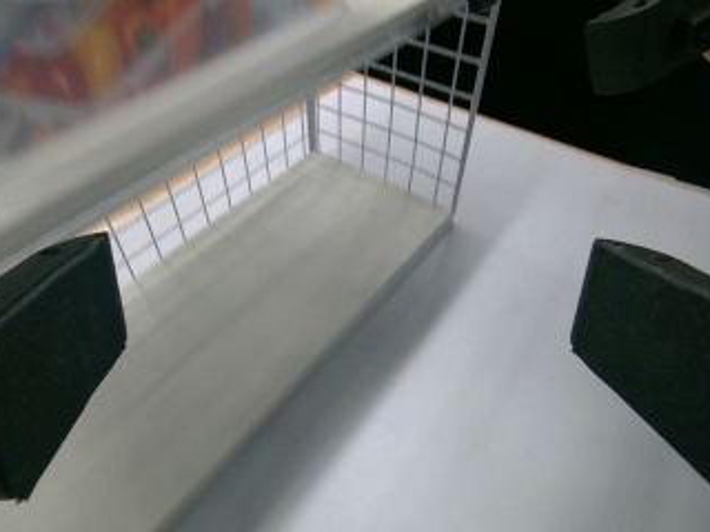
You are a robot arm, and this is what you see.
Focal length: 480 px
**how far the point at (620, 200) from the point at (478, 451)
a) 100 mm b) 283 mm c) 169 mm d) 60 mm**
b

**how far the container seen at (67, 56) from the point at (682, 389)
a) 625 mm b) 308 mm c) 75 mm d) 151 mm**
d

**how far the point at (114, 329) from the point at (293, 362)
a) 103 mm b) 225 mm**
b

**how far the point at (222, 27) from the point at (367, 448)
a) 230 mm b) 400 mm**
a

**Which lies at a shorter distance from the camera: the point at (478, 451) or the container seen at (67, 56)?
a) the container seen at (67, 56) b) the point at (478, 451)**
a

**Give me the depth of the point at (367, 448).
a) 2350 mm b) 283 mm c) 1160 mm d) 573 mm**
b

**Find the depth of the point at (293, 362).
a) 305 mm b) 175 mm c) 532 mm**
a

